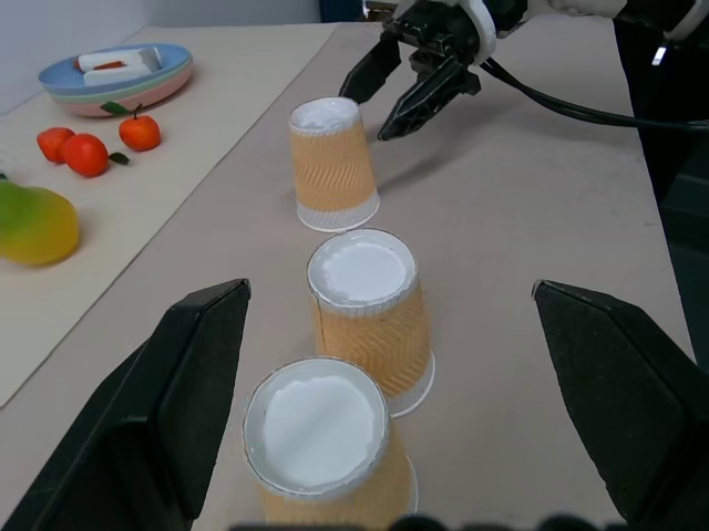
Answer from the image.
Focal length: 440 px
camera to the spot at (120, 116) distance pls
Give it in centimetres.
55.6
The spot at (36, 381) is how far from the camera, in centimetres?
28.6
Is it the spot at (428, 25) or the spot at (468, 170) that's closer to the camera?
spot at (428, 25)
In the actual world, the spot at (468, 170) is how far from the spot at (120, 116), in centimetres?
45.0
I'd like to know which is nearer the camera: the spot at (487, 487) or the spot at (435, 34).
spot at (487, 487)
Could you estimate how far the spot at (393, 350) is from the camera, in centimetres?
20.9
What's the as-the-crow-flies distance from the spot at (393, 350) to the spot at (36, 381), in centimetres?
24.5
